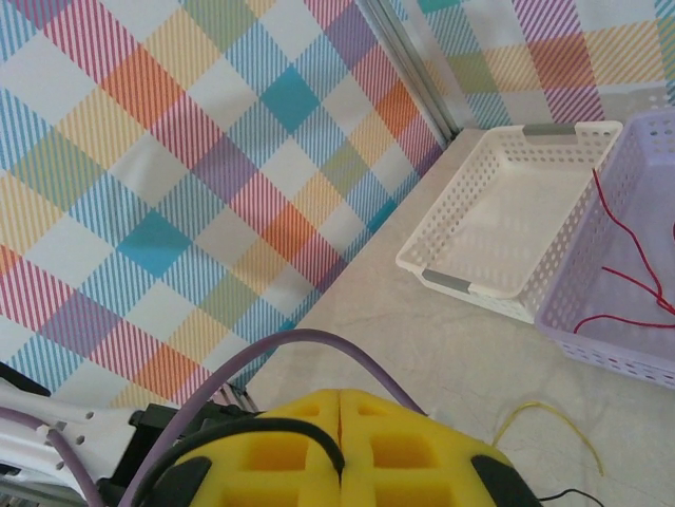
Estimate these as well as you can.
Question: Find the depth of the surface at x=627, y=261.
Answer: roughly 49.9 centimetres

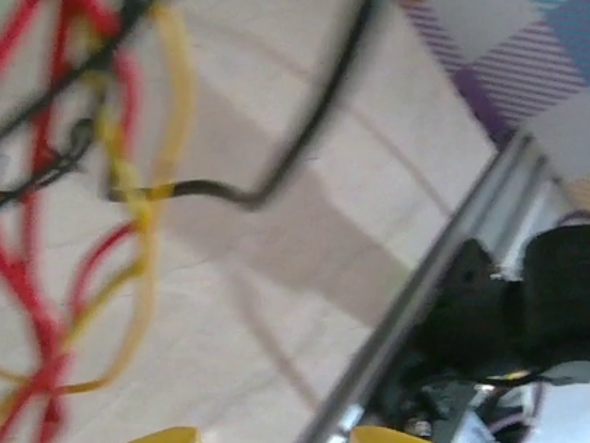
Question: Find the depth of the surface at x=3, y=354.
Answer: roughly 24.6 centimetres

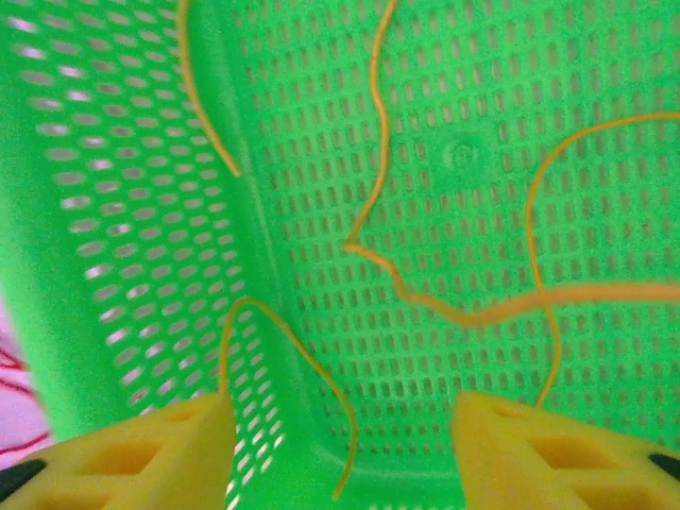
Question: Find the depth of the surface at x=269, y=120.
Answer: roughly 18.1 centimetres

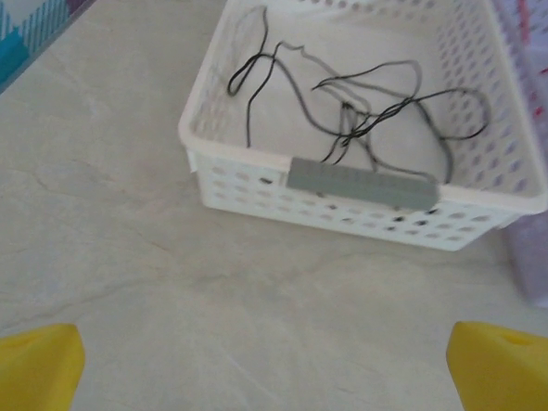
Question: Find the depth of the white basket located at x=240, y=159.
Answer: roughly 19.0 centimetres

